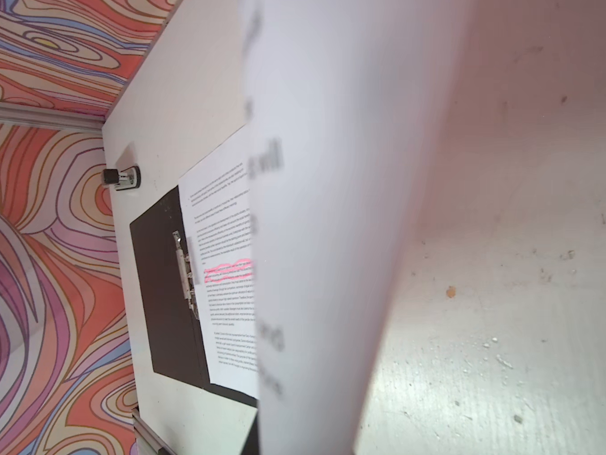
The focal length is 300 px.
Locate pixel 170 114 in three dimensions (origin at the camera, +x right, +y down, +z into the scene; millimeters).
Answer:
(-216, -171, 485)

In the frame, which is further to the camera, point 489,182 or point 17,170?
point 17,170

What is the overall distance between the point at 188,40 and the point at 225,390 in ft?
1.537

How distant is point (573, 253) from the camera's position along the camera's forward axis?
0.163 metres

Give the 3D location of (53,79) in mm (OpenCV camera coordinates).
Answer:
(-521, -290, 613)

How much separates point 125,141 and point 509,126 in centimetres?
69.6

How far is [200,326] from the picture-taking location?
466mm

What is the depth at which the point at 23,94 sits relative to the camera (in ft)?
2.141

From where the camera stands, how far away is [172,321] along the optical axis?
54.2 centimetres

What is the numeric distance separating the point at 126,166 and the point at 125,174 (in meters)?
0.072

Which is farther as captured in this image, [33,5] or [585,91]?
[33,5]

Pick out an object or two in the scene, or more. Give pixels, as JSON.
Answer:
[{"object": "held files", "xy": [342, 198]}]

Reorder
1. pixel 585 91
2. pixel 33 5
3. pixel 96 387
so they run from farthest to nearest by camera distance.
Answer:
pixel 96 387 > pixel 33 5 > pixel 585 91

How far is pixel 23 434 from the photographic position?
2.103 ft

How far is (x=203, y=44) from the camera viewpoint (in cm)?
39.8

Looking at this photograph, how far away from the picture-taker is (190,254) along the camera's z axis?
46.8cm

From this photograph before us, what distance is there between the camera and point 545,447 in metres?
0.176

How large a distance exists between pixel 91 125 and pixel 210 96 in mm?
589
